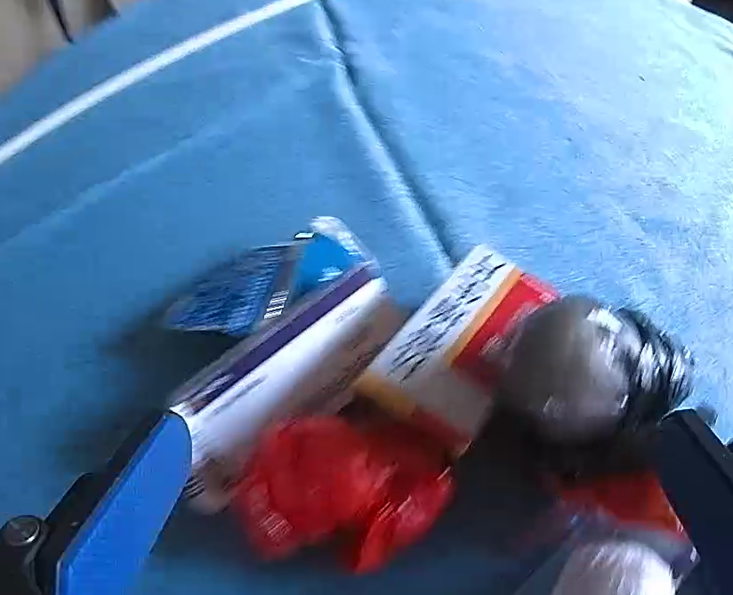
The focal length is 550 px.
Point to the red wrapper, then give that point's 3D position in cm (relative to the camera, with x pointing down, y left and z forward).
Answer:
(344, 486), at (6.5, 0.8, 18.0)

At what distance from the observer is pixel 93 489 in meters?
0.084

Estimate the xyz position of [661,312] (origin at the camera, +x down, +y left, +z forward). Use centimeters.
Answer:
(1.0, -15.4, 25.8)

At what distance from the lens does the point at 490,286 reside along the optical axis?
0.217 meters

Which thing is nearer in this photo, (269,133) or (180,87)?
(269,133)

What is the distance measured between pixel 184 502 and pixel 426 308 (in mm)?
135

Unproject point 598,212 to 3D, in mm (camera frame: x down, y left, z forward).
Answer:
(-49, -137, 299)

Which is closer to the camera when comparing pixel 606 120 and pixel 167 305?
pixel 167 305

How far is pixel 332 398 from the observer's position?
0.219 metres

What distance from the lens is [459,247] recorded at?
11.38 inches

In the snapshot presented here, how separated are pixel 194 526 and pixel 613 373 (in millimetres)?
178

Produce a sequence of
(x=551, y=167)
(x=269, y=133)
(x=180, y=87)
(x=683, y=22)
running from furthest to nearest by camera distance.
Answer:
(x=683, y=22)
(x=180, y=87)
(x=269, y=133)
(x=551, y=167)

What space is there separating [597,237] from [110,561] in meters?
0.284

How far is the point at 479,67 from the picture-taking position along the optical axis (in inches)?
15.32

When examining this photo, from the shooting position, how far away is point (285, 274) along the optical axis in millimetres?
255

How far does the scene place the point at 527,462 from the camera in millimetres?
221

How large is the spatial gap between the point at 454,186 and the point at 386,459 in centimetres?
18.3

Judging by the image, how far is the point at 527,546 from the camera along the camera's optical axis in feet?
0.657
